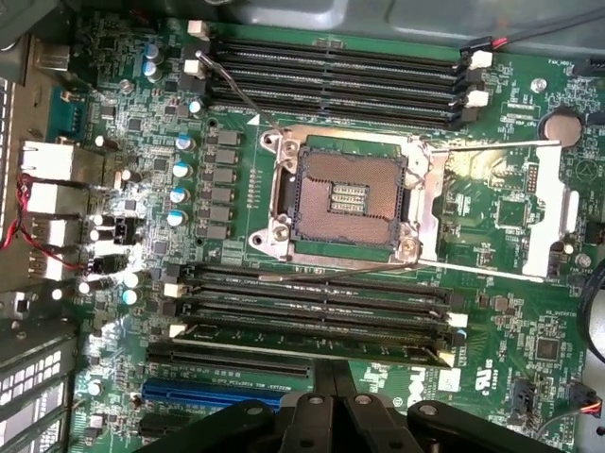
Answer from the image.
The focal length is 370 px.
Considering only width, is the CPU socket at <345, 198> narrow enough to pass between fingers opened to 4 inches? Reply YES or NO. YES.
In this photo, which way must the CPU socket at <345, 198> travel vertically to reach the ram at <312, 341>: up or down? down
